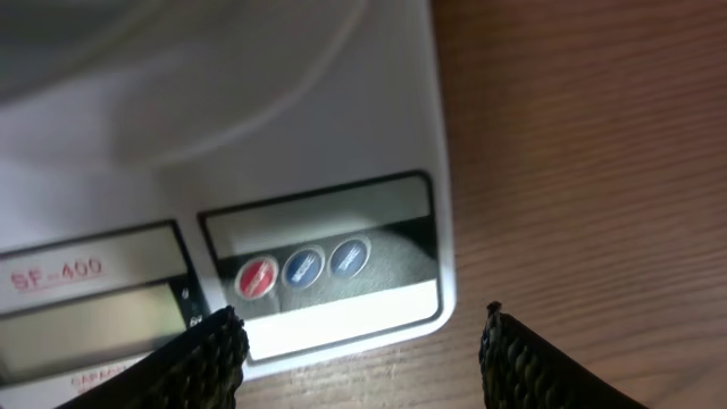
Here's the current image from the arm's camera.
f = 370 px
Measured from the fingertips, the scale seen at (225,176) is 56mm away.
The side-to-side move that centers the gripper on the red button seen at (256,278) is 32mm to the left.
The gripper's remaining advance to be level with the red button seen at (256,278) is 20mm.
